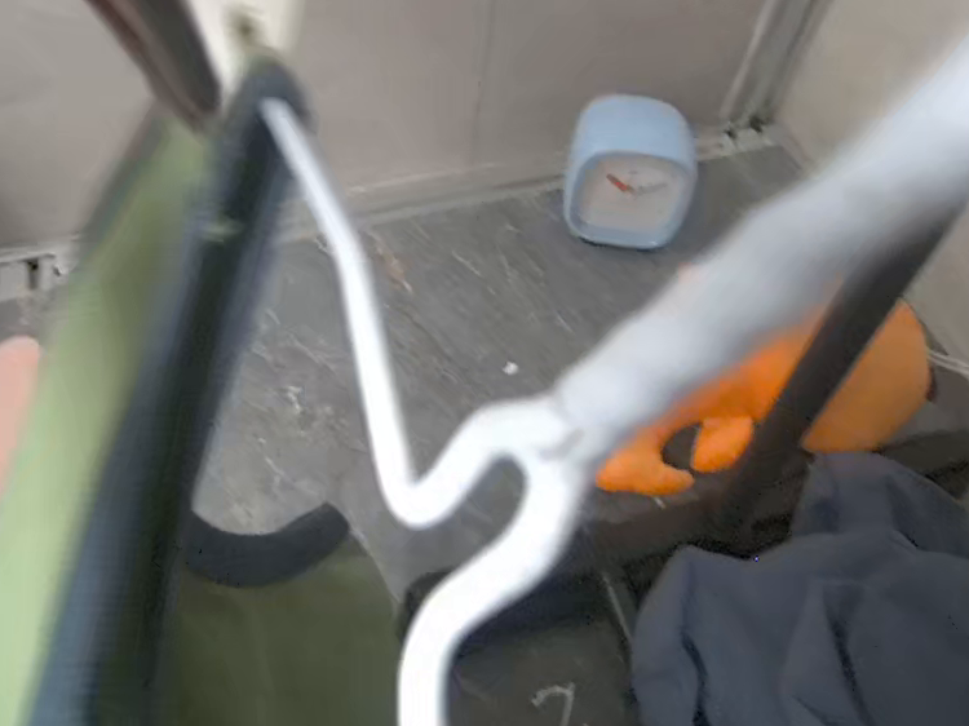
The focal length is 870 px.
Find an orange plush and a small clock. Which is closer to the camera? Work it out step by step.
Orange plush: at (888, 386), depth ~ 53.3 cm
Small clock: at (629, 165), depth ~ 62.3 cm
Compare the depths: 53.3 < 62.3
Answer: orange plush
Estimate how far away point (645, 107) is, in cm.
62.9
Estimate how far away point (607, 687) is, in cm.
48.3
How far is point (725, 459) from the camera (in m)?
0.551
